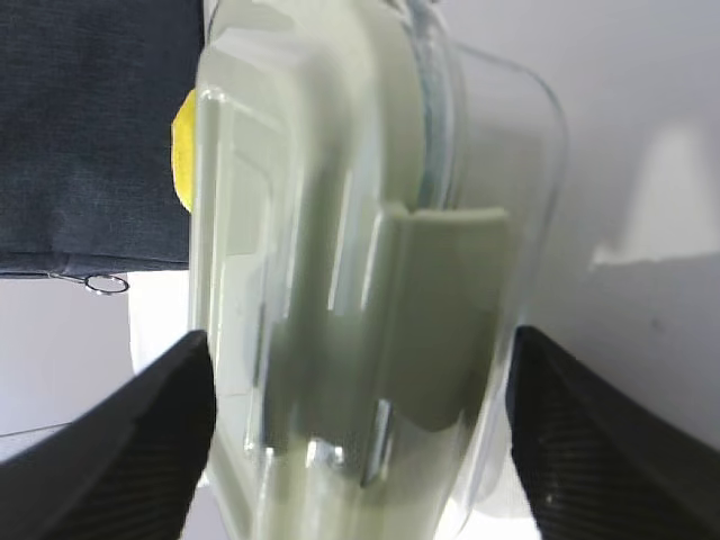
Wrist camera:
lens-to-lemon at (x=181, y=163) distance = 0.258 metres
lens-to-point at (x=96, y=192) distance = 0.330 metres
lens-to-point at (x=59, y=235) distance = 0.332 metres
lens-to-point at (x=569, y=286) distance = 0.117 metres
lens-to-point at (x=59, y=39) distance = 0.308 metres
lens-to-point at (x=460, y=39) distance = 0.141 metres
